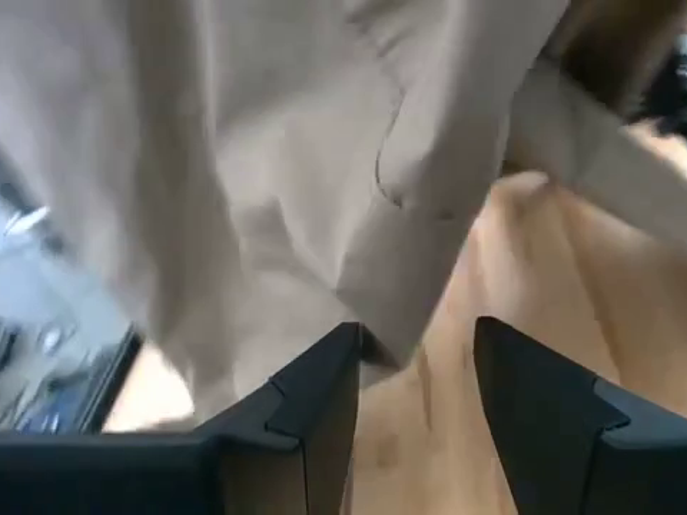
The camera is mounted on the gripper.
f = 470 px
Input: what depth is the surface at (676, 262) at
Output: Approx. 384mm.
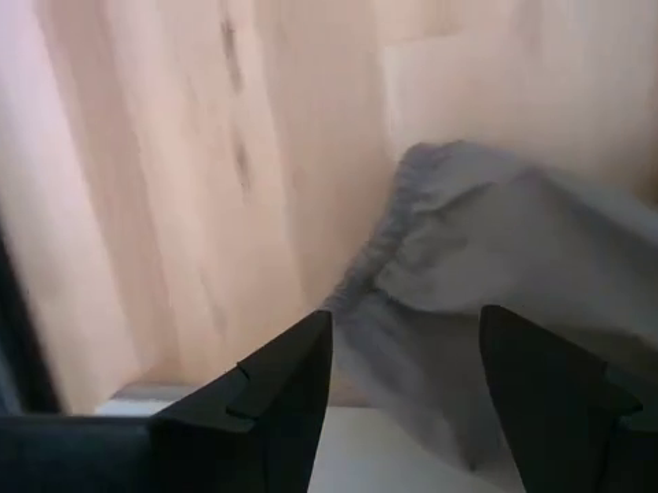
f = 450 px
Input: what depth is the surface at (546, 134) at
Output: Approx. 143mm.
